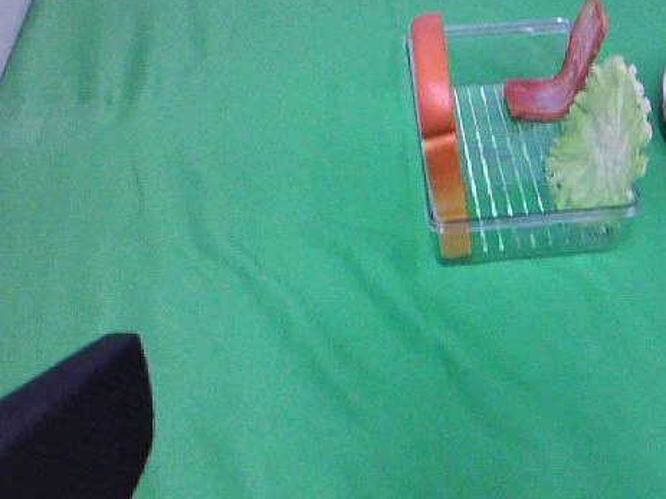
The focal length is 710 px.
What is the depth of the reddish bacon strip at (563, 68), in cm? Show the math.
Actual size ~ 9.8 cm
Edge pixels: (516, 117), (607, 25)
Size in the image = sqrt((607 - 516)**2 + (117 - 25)**2) = 129 px
Distance from the camera = focal length * actual size / size in the image = 710 * 9.8 / 129 = 53.9 cm
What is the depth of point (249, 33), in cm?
62.3
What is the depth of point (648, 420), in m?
0.396
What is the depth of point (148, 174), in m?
0.513
